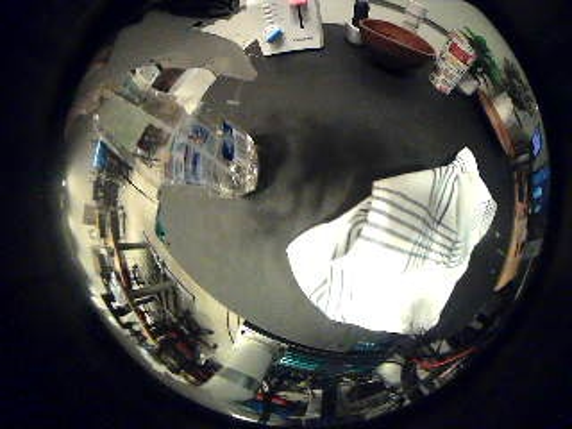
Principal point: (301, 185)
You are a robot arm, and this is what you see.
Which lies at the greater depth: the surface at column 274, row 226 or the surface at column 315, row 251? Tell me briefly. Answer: The surface at column 274, row 226 is further away.
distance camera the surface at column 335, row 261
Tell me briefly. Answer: Its depth is about 11.2 cm.
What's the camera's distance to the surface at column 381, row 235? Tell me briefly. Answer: 8.9 cm, roughly.
